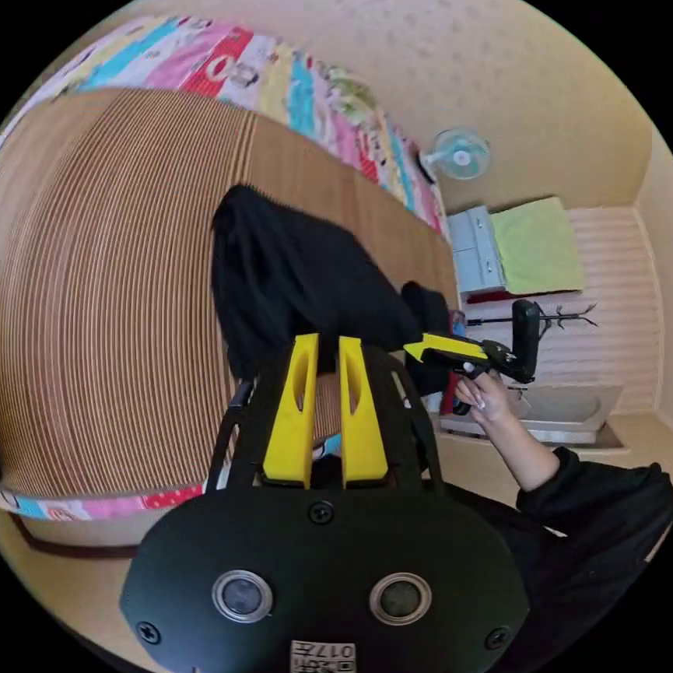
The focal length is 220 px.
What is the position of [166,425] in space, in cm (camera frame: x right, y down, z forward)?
(-26.4, 13.6, 26.0)

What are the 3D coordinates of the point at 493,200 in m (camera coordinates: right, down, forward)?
(1.697, -1.476, 1.730)

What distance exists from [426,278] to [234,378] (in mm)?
892

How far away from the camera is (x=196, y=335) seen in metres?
0.308

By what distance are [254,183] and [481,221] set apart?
2468 mm

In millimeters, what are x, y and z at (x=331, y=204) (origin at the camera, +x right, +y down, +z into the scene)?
(-12, -367, 546)

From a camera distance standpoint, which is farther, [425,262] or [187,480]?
[425,262]

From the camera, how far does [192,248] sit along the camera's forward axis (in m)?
0.302

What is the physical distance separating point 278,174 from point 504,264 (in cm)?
245.4

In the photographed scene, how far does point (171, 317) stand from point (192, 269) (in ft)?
0.279

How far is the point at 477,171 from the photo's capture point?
1002 millimetres

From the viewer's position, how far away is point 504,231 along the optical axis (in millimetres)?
1818

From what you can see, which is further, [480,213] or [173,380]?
[480,213]

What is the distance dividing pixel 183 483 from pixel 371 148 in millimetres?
1265

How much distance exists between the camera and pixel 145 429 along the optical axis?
237mm

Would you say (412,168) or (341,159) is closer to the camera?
(341,159)

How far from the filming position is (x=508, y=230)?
5.853 feet

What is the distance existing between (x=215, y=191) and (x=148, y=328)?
27.9 cm

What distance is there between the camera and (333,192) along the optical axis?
556 mm

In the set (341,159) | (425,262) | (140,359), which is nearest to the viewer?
(140,359)

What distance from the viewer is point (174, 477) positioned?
248 millimetres

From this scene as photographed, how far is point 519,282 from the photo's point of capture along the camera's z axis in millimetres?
1795

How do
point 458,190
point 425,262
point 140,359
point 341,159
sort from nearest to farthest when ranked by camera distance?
point 140,359 < point 341,159 < point 425,262 < point 458,190
